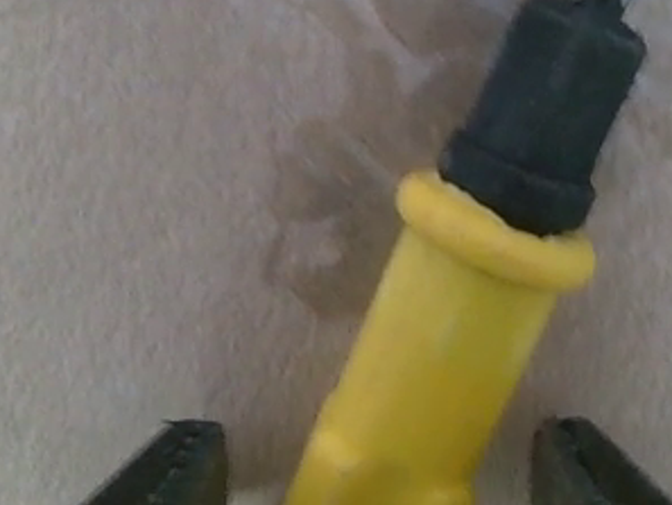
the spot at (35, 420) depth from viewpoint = 10.5 centimeters
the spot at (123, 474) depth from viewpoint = 8.0 centimeters
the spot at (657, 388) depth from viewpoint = 9.4 centimeters
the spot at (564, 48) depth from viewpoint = 7.7 centimeters
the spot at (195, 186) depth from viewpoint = 9.5 centimeters
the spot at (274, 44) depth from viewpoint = 9.0 centimeters
